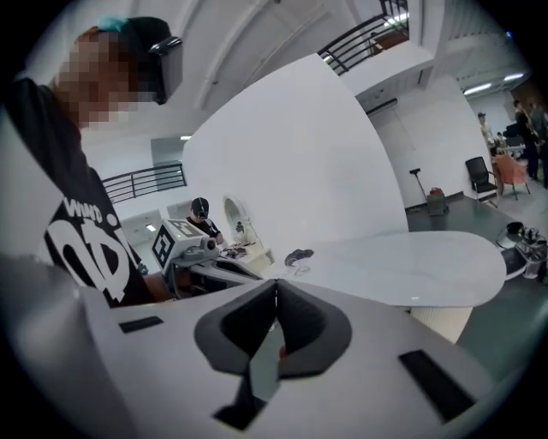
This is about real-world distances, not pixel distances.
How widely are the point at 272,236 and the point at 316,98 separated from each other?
1.224m

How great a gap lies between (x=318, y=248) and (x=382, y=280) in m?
0.528

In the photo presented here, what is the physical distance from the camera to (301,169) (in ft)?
2.941

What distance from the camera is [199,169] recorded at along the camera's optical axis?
2.248m

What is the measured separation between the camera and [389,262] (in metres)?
0.411

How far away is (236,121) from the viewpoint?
120.3cm

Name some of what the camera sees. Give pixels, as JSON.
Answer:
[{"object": "thin cord", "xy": [299, 256]}]

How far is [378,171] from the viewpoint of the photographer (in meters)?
0.580

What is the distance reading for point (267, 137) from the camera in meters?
1.008

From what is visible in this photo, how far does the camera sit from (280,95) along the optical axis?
0.794m

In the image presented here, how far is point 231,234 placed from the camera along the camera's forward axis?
187.2 centimetres

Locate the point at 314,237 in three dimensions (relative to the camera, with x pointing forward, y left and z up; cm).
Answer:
(98.6, -30.1, -16.6)

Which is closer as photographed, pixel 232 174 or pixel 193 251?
pixel 193 251

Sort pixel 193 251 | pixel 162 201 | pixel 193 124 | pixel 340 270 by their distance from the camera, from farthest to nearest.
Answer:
pixel 193 124 → pixel 162 201 → pixel 340 270 → pixel 193 251

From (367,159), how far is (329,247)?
0.593 meters

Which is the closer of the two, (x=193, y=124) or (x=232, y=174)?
(x=232, y=174)

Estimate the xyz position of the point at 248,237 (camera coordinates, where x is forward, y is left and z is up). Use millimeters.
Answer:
(1584, 347, -265)

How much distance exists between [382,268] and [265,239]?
1.167 metres
